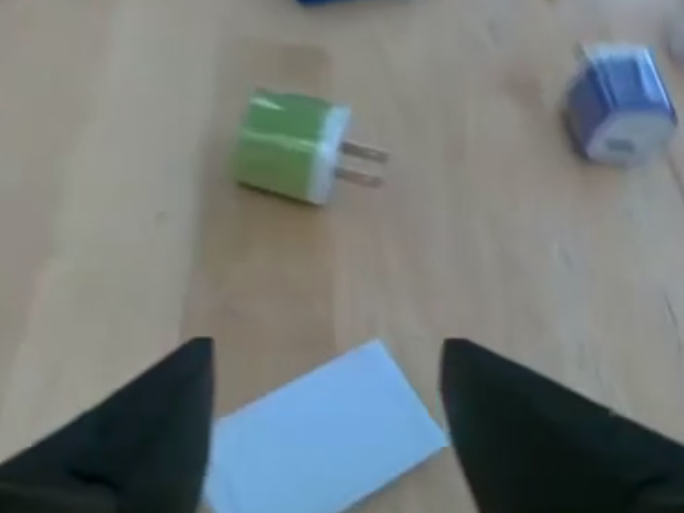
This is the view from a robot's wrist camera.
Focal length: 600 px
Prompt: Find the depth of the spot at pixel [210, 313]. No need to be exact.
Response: 7 inches

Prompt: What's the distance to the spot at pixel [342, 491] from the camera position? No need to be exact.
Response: 6 inches

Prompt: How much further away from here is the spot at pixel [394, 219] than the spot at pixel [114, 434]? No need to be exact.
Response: 6 inches

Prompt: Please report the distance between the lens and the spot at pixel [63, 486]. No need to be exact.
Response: 2 inches

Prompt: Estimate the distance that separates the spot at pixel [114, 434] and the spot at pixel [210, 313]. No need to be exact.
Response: 5 inches

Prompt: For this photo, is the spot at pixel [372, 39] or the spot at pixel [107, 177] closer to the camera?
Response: The spot at pixel [107, 177]

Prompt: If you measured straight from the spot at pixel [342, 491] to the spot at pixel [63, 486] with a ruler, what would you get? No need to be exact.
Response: 4 inches

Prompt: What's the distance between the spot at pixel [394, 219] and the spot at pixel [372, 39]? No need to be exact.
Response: 4 inches

